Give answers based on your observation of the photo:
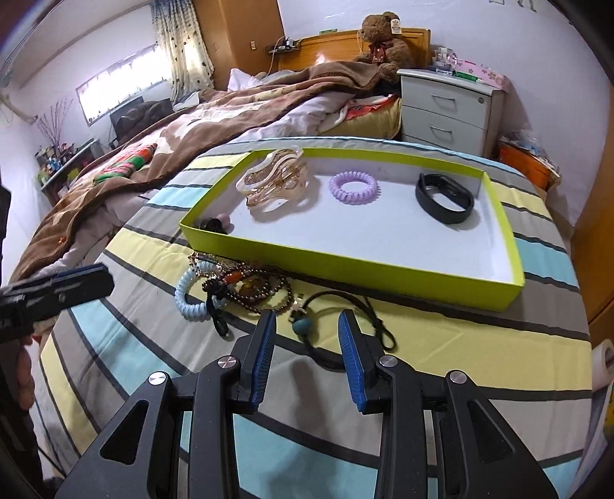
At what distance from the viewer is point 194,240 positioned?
19.4cm

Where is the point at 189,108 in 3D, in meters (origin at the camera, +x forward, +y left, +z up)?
(1.426, 0.912, 1.175)

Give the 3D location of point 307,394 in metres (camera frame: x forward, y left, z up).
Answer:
(0.118, -0.001, -0.077)

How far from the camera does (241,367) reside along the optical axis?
7.6 cm

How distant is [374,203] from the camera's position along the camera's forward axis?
21.3 centimetres

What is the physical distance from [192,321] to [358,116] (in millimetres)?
900

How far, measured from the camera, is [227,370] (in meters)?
0.07

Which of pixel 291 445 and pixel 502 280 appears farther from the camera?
pixel 502 280

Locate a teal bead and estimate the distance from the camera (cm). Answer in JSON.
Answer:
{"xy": [300, 325], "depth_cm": 13.8}

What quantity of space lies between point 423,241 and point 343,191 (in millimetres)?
89

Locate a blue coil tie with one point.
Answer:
(188,303)

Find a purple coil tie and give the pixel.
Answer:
(338, 192)

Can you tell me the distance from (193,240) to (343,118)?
2.556 feet

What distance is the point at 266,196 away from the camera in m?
0.22

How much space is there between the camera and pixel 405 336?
0.13m

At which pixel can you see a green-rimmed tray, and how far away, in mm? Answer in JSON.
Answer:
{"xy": [345, 269], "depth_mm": 146}

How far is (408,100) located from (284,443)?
107.3 centimetres

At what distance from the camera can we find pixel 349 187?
0.24 m

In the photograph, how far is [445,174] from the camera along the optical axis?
20.6cm

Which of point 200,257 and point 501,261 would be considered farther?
point 200,257

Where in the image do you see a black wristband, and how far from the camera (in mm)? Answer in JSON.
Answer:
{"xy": [441, 215], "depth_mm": 181}
